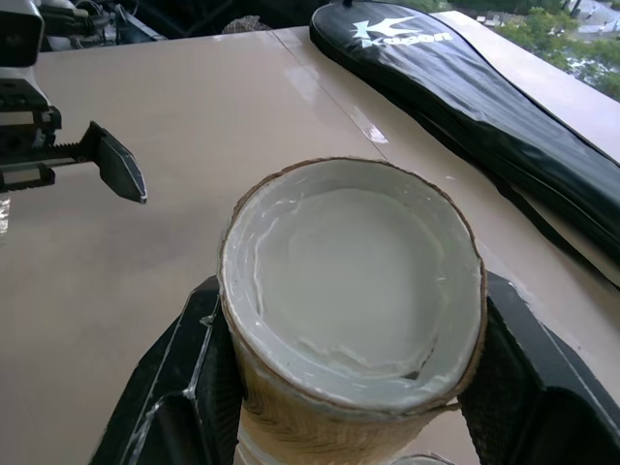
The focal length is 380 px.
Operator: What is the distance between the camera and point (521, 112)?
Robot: Maybe 43.4cm.
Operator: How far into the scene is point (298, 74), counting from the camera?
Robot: Roughly 51.6cm.
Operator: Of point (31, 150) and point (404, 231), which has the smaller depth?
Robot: Point (404, 231) is closer to the camera.
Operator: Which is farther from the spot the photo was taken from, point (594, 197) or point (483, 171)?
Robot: Point (483, 171) is deeper.
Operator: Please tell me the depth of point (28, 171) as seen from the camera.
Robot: Estimated at 22.7cm.
